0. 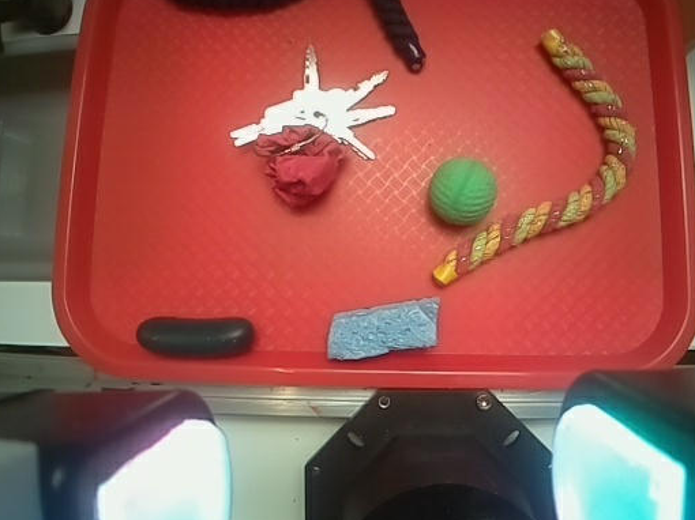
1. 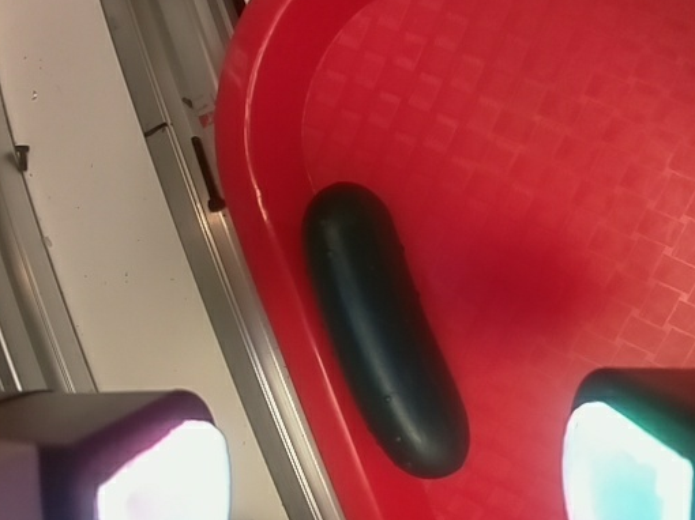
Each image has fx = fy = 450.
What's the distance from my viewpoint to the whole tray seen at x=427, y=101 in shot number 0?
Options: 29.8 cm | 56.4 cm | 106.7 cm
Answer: 29.8 cm
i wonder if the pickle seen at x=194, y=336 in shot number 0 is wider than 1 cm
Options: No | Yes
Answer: Yes
